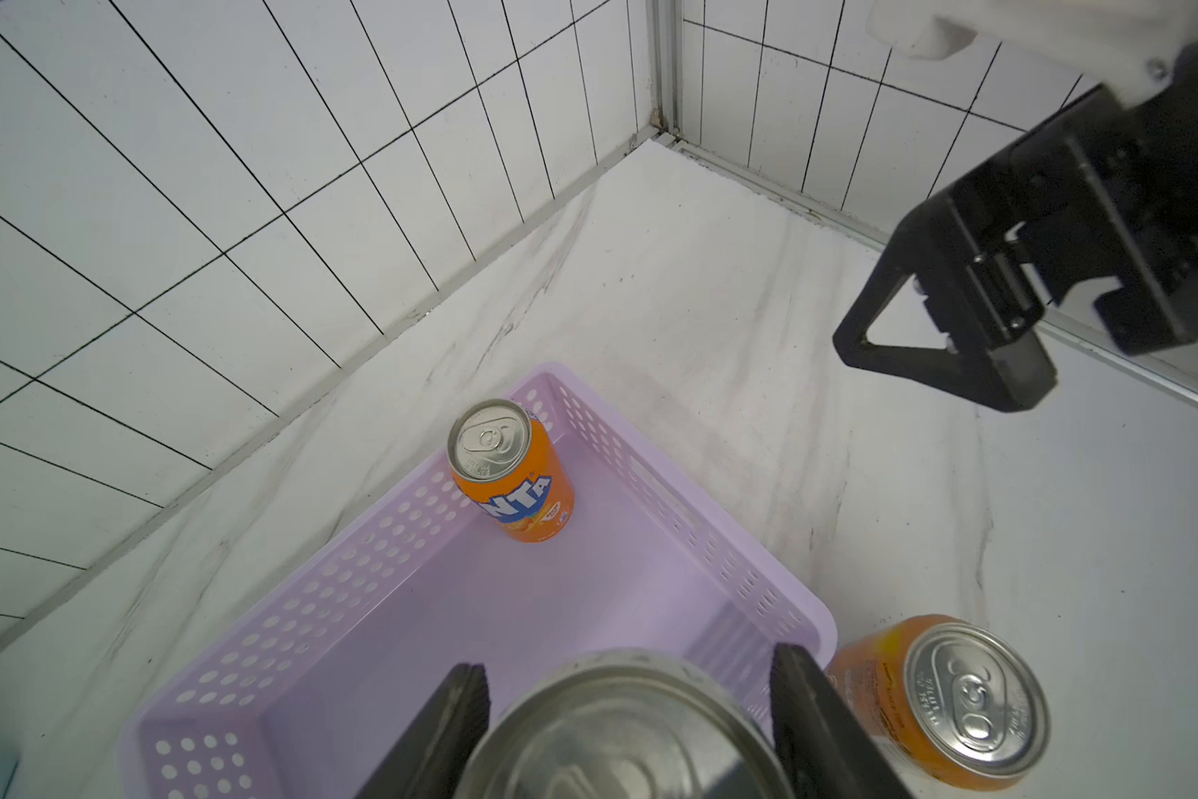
Operator: Is the orange can at <509, 473>'s width under 3 cm?
Robot: No.
Operator: So how far away from us is the orange can at <509, 473> in this picture? Report lengths in centimeters.
Robot: 27 cm.
